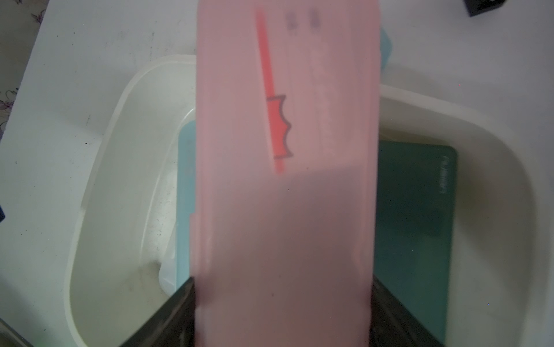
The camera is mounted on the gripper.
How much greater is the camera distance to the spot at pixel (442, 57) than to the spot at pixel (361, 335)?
Approximately 12.8 cm.

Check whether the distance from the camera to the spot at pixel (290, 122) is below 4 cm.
Nope.

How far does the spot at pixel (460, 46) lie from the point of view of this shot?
Approximately 20.5 cm.

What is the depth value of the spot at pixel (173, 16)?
Approximately 29.2 cm.

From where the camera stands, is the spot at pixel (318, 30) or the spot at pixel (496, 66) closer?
The spot at pixel (318, 30).

